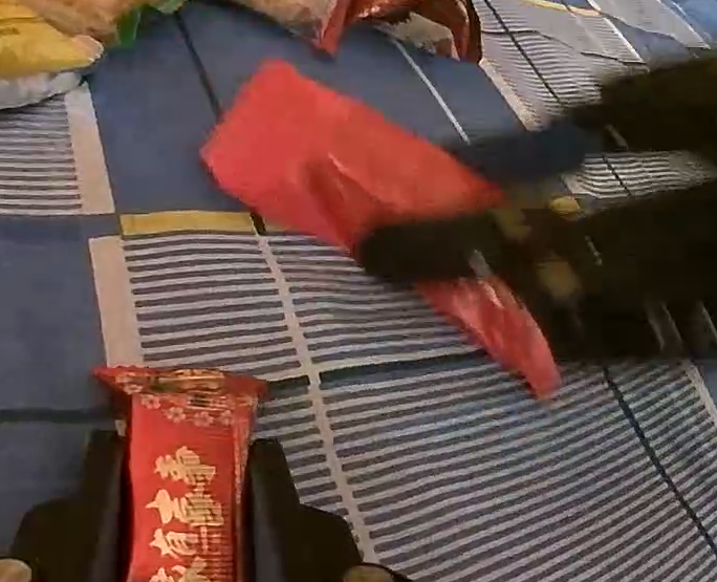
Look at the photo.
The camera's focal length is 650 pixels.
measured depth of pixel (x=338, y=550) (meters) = 0.09
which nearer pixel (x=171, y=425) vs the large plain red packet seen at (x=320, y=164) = pixel (x=171, y=425)
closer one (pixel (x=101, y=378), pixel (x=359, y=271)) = pixel (x=101, y=378)
